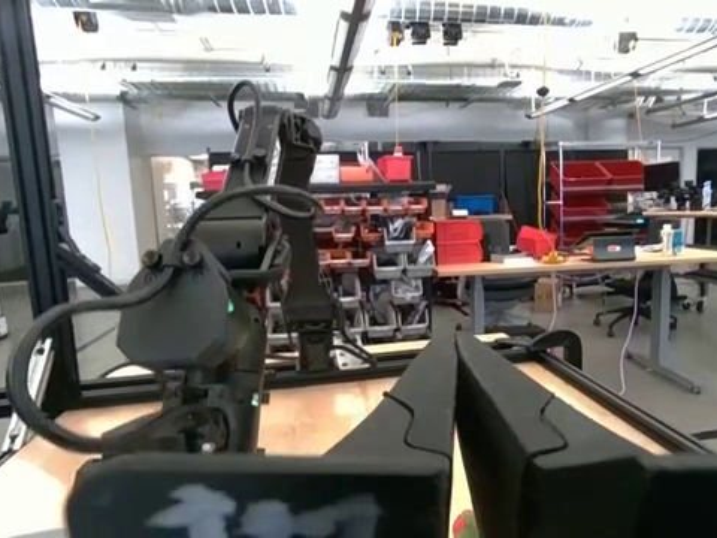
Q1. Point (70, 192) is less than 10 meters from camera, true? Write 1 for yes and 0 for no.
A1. 1

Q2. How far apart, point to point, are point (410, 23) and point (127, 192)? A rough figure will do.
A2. 3.4 meters

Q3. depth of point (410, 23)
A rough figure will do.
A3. 4.1 meters

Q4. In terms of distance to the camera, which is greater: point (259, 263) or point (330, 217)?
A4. Point (330, 217)

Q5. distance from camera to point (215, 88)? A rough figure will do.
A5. 5.4 meters

